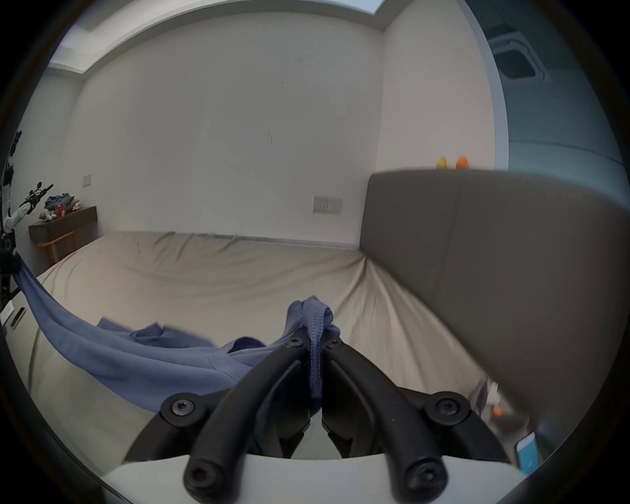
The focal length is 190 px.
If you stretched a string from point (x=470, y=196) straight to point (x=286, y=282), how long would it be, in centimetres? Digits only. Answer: 66.3
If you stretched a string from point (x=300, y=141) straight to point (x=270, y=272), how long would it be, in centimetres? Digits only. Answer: 79.1
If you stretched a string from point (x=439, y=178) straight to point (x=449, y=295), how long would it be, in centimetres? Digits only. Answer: 38.0
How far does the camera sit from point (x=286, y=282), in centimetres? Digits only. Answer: 67.2
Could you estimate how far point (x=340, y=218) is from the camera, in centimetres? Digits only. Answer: 117.7
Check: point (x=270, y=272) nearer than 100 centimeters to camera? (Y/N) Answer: Y
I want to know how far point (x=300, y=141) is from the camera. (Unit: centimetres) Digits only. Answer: 98.5
